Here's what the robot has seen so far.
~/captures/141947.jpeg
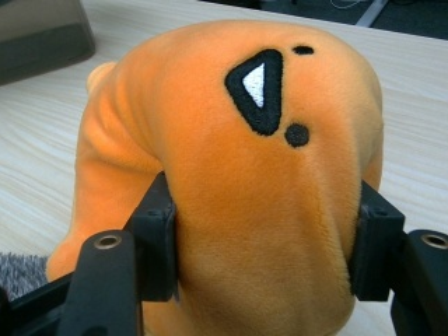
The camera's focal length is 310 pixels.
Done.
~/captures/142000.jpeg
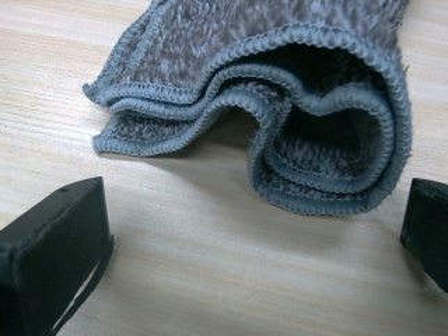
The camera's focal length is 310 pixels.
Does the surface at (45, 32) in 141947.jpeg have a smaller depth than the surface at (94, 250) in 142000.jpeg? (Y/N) N
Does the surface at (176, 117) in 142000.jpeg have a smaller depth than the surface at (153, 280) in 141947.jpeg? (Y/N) N
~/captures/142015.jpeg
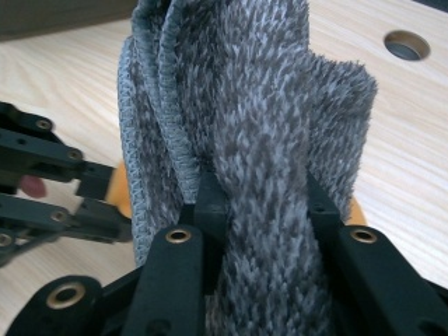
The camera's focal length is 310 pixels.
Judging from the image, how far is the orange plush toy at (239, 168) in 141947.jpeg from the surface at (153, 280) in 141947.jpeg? 3.4 cm
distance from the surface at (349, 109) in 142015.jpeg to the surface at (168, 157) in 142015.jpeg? 7.6 cm
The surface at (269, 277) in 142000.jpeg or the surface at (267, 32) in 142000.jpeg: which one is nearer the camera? the surface at (267, 32) in 142000.jpeg
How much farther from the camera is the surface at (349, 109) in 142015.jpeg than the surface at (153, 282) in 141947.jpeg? 5.2 cm
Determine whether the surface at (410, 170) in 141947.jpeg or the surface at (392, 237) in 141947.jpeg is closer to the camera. the surface at (392, 237) in 141947.jpeg
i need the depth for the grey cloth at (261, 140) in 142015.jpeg 7.9 cm
